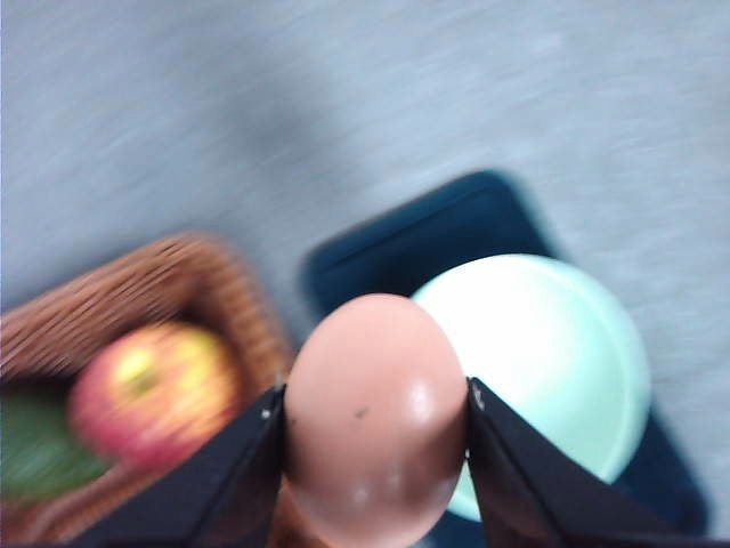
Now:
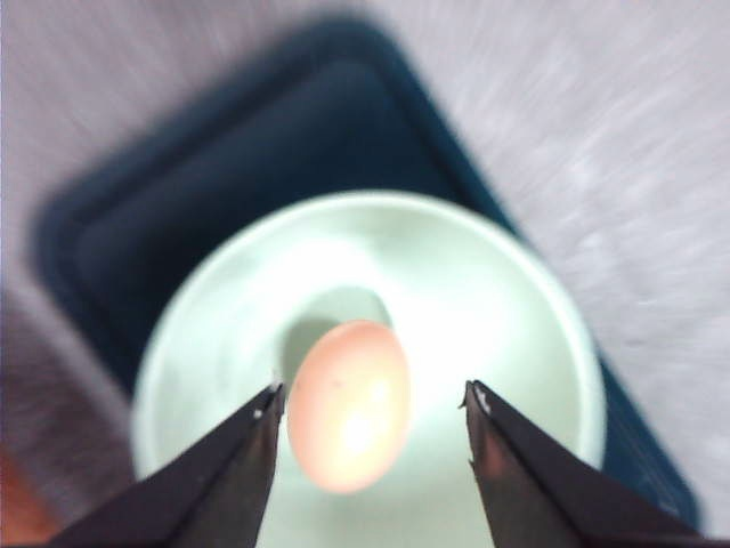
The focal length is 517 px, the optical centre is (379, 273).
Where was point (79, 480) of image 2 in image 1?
hidden
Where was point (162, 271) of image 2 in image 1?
hidden
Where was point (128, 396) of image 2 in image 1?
hidden
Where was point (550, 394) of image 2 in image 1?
[615, 382]
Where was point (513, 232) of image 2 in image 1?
hidden
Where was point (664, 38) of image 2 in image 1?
[678, 198]
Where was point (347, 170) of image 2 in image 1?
[487, 254]
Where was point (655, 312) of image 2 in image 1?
[677, 361]
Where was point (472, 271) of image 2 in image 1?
[569, 309]
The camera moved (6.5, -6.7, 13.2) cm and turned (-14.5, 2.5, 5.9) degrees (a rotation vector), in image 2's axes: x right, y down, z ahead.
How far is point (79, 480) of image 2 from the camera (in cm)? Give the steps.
Same point in image 1: hidden, so can't triangulate
Depth by eye ≈ 20.1 cm
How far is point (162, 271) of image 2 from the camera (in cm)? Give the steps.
Same point in image 1: hidden, so can't triangulate
Depth by eye ≈ 20.4 cm
